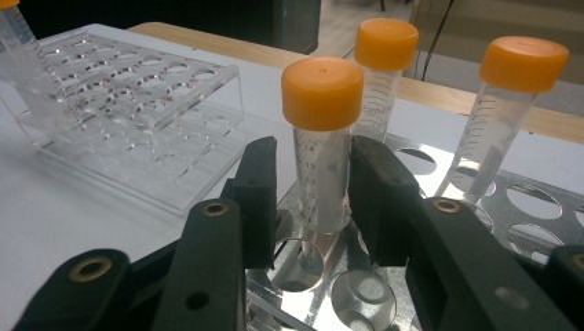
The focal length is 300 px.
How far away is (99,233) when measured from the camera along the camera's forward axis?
0.187 m

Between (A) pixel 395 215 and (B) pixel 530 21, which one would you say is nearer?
(A) pixel 395 215

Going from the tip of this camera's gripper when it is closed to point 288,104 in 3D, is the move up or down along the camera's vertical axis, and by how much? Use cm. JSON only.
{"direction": "up", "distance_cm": 2.0}

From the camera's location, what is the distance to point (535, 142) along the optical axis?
0.268m

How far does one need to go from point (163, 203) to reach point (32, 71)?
11.5cm

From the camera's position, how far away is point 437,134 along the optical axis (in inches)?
10.78

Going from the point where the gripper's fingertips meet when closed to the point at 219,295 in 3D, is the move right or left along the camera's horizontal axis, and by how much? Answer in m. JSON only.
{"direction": "left", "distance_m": 0.021}

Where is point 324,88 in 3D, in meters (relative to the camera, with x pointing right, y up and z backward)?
(0.007, 0.016, -0.065)

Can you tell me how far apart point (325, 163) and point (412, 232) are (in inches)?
1.08

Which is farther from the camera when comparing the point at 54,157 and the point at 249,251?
the point at 54,157

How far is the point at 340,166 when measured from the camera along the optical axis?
3.05 inches

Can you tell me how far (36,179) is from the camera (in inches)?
8.65

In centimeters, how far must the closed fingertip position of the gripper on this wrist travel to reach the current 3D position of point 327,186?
3.2

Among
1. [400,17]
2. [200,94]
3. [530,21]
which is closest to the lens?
[200,94]

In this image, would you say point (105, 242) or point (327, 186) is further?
point (105, 242)

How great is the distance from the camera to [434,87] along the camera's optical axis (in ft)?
1.261

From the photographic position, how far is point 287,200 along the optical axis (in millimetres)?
104

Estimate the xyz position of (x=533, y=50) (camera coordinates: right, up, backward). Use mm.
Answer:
(73, 35, -90)

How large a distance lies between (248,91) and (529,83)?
0.269 meters

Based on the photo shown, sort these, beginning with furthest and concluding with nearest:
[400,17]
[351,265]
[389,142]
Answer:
[400,17], [389,142], [351,265]

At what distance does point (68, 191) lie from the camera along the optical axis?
21.3 centimetres

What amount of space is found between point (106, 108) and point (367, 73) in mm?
145

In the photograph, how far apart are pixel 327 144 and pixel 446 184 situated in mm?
77

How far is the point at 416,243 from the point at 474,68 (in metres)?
2.154

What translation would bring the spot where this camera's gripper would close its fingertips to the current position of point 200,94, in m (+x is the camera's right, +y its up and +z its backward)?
(-0.063, 0.048, -0.065)

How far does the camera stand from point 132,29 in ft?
1.657

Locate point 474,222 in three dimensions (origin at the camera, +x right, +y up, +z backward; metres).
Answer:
(0.038, -0.012, -0.063)
